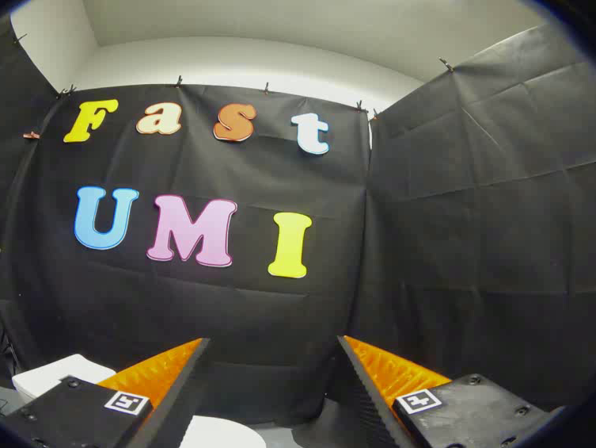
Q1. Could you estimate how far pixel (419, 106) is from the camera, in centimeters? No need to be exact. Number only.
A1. 99

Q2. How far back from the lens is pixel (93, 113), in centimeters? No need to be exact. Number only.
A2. 96

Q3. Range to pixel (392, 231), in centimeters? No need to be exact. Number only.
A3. 104

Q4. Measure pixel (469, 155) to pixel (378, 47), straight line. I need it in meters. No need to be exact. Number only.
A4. 1.95

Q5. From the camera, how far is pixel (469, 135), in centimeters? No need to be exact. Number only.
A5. 74

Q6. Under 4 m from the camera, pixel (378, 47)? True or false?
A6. true

